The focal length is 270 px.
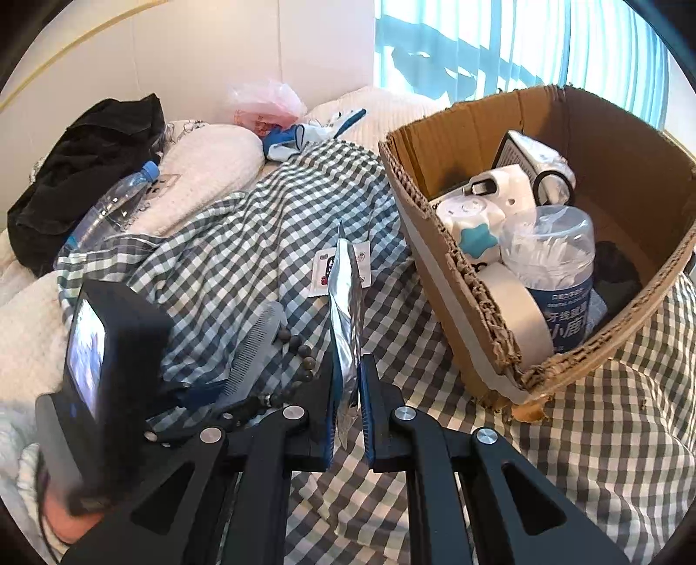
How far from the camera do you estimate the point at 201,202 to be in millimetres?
291

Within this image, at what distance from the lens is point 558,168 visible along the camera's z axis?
0.148m

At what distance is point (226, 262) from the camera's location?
0.279 metres

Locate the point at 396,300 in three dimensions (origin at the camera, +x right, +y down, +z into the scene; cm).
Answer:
(4.7, 0.8, 25.0)

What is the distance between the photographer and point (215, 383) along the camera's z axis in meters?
0.202

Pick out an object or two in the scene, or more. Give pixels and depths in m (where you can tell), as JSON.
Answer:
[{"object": "tape roll", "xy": [518, 304], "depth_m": 0.119}, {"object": "pink bag", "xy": [266, 104], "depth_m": 0.475}, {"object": "cardboard box", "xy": [435, 244]}, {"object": "water bottle", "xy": [109, 209]}, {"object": "foil packet", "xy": [346, 304]}]

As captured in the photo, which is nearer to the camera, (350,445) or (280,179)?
(350,445)

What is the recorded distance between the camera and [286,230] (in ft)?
0.964

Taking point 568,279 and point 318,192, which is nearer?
point 568,279

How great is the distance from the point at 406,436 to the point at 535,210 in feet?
0.541

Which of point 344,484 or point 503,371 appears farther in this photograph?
point 344,484

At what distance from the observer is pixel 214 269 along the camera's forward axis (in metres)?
0.269

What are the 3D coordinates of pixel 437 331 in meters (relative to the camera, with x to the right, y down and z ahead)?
(0.081, 0.035, 0.229)

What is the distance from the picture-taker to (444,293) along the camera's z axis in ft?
0.508

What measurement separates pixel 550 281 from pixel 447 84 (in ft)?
3.757

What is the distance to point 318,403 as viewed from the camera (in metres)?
0.082

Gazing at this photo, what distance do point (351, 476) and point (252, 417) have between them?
84 millimetres

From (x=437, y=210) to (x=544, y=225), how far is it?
73 mm
